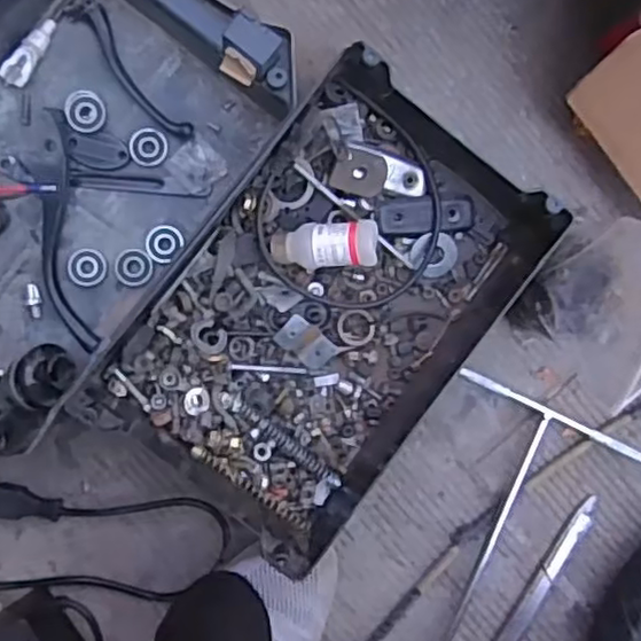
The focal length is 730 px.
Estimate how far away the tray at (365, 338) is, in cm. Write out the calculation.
Edge pixels: (452, 137), (191, 475)
Real size ≈ 33.3 cm
Apparent size = √((452 − 191)² + (475 − 137)²) = 427 px
Depth = focal length × real size / apparent size = 730 × 33.3 / 427 = 56.9 cm
